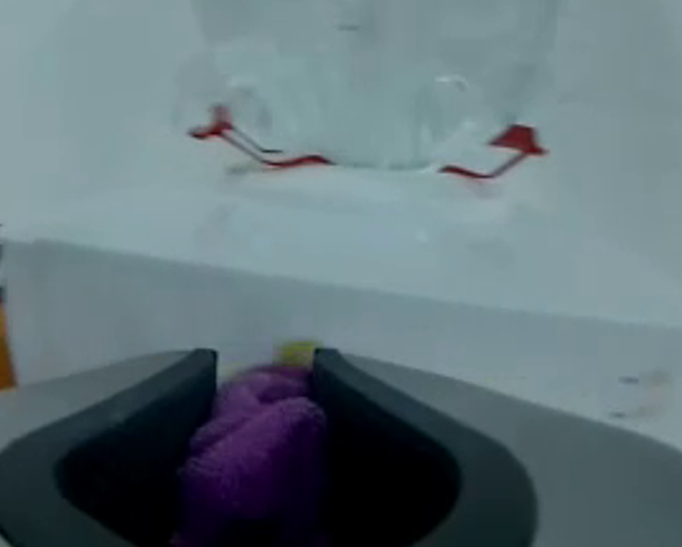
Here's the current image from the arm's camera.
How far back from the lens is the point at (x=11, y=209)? about 557 millimetres
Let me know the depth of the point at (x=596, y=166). about 427 millimetres
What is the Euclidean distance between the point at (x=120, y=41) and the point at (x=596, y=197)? about 688 millimetres
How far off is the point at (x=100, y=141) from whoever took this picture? about 491 millimetres
